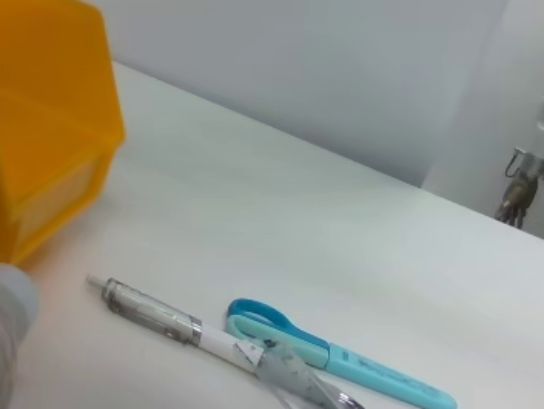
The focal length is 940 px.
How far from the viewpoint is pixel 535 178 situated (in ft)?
7.92

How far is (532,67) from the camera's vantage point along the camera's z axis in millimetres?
2413

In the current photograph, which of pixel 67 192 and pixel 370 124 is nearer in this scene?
pixel 67 192

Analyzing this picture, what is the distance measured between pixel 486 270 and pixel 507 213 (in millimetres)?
1833

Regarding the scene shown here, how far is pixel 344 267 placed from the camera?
0.61 m

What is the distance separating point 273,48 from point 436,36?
138 millimetres

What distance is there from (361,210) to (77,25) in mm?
310

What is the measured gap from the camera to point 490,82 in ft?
8.03

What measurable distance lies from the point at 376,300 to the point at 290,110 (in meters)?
0.29

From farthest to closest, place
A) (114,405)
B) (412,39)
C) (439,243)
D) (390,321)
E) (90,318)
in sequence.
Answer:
(412,39), (439,243), (390,321), (90,318), (114,405)

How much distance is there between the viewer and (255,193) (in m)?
0.67

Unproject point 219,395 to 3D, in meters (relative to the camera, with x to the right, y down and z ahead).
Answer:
(-0.024, 0.086, 0.428)

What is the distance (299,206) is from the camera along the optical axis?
67.9 cm

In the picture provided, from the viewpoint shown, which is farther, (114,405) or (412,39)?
(412,39)

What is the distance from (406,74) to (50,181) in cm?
46.4

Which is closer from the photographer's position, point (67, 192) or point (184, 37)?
point (67, 192)

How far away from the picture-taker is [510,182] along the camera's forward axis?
2.48 metres

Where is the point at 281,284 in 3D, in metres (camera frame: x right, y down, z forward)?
(0.005, 0.047, 0.554)

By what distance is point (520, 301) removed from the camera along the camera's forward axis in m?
0.67

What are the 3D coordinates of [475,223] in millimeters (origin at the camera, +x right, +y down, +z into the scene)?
(165, 14, 790)

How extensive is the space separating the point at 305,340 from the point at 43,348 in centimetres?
14.0

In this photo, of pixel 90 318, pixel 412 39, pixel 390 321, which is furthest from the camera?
pixel 412 39

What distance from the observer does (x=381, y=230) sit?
2.287 ft
